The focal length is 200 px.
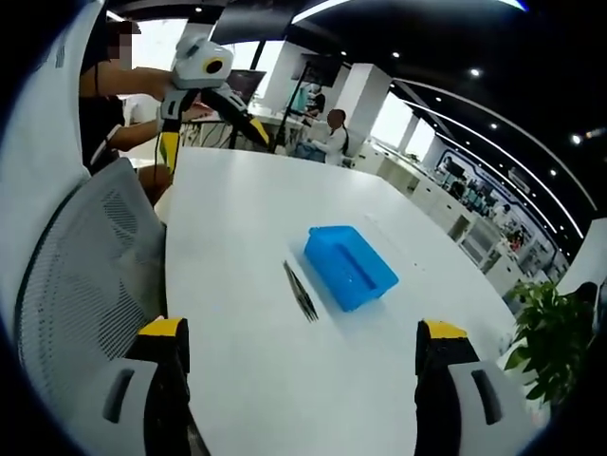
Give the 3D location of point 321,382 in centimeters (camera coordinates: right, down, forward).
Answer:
(2.2, 19.6, 20.9)

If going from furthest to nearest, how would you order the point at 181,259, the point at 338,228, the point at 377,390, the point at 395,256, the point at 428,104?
1. the point at 428,104
2. the point at 395,256
3. the point at 338,228
4. the point at 181,259
5. the point at 377,390

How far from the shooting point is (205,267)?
29.0 centimetres

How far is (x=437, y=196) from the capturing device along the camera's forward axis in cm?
222.4

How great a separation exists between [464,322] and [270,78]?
13.987 feet

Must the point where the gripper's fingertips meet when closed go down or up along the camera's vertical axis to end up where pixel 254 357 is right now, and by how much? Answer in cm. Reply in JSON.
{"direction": "down", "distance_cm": 9.5}

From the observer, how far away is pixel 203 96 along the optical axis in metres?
0.212

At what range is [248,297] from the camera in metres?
0.280

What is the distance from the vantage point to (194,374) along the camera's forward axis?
16.2 cm

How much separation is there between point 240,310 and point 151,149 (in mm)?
3035

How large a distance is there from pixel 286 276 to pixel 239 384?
0.650 feet

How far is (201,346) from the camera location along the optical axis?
0.638 feet

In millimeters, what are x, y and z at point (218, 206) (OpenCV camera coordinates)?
(-197, -59, 425)

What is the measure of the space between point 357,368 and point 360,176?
3.339 feet

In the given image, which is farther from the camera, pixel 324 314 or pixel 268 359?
pixel 324 314

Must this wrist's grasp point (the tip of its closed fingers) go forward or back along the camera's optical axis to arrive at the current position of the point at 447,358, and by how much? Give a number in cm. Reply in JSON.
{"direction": "back", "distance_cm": 6.5}

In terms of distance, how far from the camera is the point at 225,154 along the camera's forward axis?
0.684 meters

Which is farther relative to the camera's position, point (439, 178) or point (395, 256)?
point (439, 178)

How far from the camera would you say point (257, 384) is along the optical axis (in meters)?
0.183

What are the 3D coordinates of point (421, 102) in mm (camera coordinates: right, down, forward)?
(3071, -3434, 3793)

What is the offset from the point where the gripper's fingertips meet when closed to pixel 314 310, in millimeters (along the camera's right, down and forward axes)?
(11, 62, 178)

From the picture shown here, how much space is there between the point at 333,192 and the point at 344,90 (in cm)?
438.4

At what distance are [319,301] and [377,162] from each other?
3.257m

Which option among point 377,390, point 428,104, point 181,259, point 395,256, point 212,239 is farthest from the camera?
point 428,104

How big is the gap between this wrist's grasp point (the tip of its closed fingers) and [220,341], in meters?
0.159

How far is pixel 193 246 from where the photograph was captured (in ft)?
1.024

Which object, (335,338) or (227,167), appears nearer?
(335,338)
